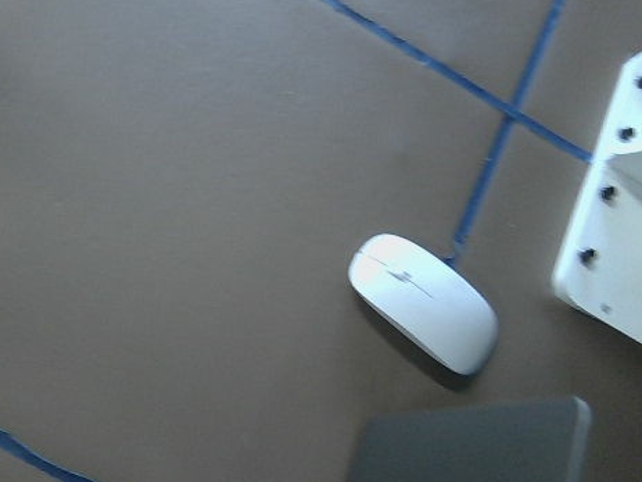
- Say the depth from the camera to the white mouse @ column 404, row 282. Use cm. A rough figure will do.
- around 43cm
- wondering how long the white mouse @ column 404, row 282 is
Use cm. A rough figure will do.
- around 11cm
